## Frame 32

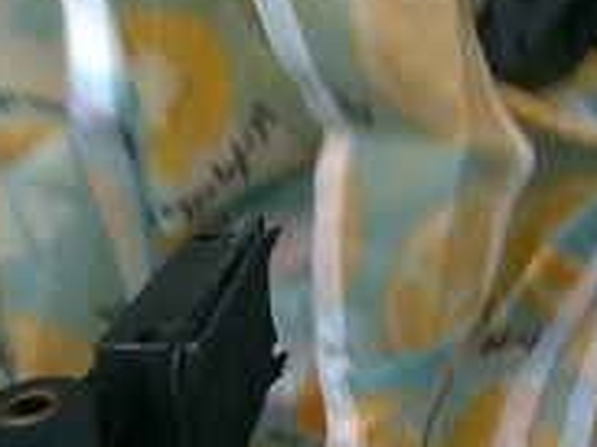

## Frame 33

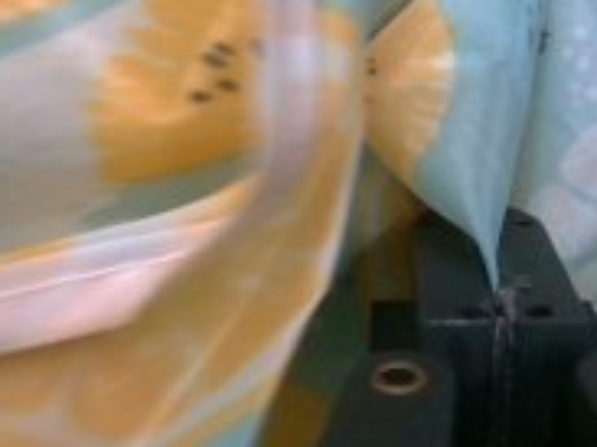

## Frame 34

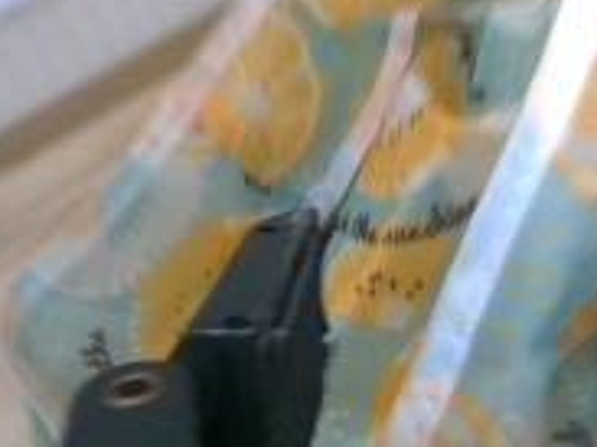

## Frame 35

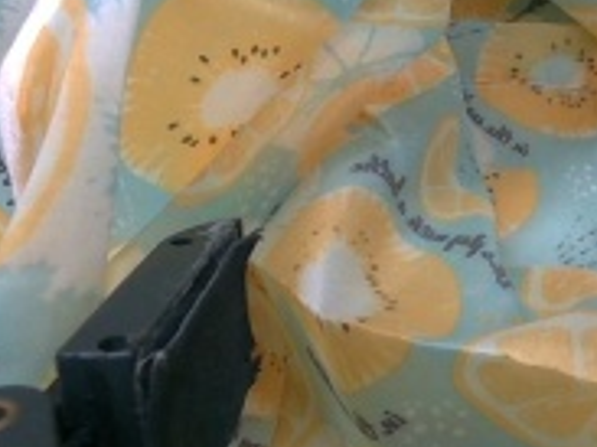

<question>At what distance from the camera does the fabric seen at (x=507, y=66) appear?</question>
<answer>18 cm</answer>
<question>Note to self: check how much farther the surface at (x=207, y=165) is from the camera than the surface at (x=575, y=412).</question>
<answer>3 cm</answer>
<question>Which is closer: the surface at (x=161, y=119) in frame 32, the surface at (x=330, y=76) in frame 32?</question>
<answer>The surface at (x=330, y=76) in frame 32</answer>
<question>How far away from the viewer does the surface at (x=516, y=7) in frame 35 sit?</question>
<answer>18 cm</answer>
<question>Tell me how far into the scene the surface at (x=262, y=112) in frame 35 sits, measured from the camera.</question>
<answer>14 cm</answer>
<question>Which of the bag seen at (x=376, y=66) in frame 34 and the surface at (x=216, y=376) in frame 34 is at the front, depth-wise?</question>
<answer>The surface at (x=216, y=376) in frame 34</answer>
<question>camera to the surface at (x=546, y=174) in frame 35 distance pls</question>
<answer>17 cm</answer>
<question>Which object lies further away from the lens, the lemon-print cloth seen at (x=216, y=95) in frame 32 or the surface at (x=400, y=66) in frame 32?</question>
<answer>The lemon-print cloth seen at (x=216, y=95) in frame 32</answer>
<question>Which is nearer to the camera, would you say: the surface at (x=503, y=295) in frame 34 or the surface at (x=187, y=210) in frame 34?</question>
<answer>The surface at (x=503, y=295) in frame 34</answer>
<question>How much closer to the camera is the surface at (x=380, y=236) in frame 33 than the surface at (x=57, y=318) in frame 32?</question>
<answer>4 cm</answer>
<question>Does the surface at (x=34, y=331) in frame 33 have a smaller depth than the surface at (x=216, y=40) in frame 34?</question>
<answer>Yes</answer>
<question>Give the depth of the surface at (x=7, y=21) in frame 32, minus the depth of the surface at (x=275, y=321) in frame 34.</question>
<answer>8 cm</answer>
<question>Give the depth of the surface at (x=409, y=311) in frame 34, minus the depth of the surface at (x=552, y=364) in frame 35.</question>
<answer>5 cm</answer>
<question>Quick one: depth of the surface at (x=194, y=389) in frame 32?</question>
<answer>7 cm</answer>
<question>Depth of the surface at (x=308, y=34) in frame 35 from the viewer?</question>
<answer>14 cm</answer>
